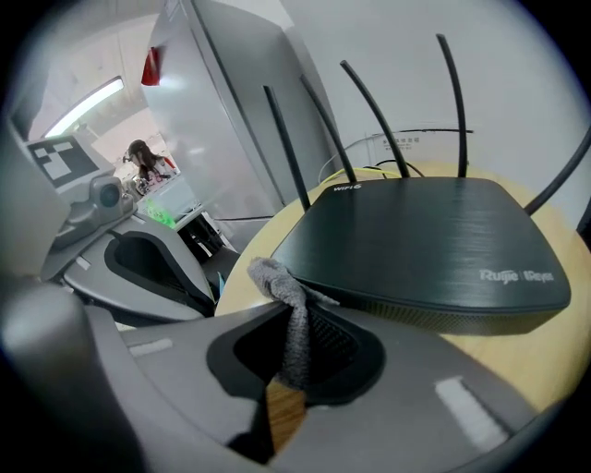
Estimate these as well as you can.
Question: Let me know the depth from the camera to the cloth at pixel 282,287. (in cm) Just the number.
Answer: 10.6

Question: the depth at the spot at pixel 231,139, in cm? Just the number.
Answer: 27.3

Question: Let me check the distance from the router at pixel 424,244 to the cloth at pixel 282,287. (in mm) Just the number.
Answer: 109

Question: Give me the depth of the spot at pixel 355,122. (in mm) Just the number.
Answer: 339

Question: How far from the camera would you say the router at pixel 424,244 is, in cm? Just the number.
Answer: 7.6

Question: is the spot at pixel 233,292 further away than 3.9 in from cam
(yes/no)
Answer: Yes.

